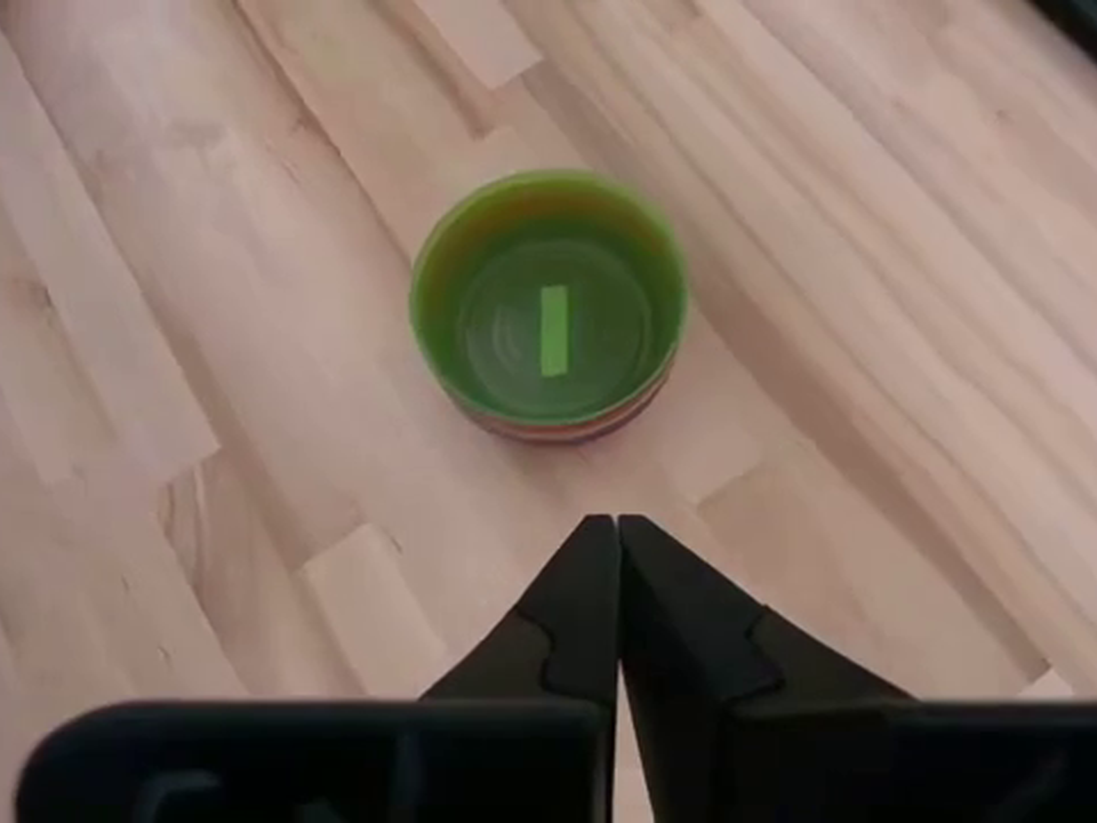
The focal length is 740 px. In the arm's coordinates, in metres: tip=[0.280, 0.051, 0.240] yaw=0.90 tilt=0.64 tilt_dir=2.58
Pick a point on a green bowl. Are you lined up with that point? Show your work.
Green bowl: at (549, 309)
Where the gripper would land if lowered straight down: (619, 601)
Gap right in the picture: about -0.031 m
Gap up in the picture: about 0.135 m
Picture right, in the arm's axes = (cos(yaw), sin(yaw)) = (cos(0.90), sin(0.90)) = (0.622, 0.783)
Picture up, in the arm's axes = (-sin(yaw), cos(yaw)) = (-0.783, 0.622)
Move = gap right * picture right + gap up * picture up = -0.031 * (0.622, 0.783) + 0.135 * (-0.783, 0.622) = (-0.125, 0.060) m
Goal = tip + move = (0.280, 0.051) + (-0.125, 0.060) = (0.155, 0.111) m
Length of the move = sqrt((-0.125)^2 + 0.060^2) = 0.139 m
Lined up (within 0.02 m)? 0.139 >= 0.02, so no
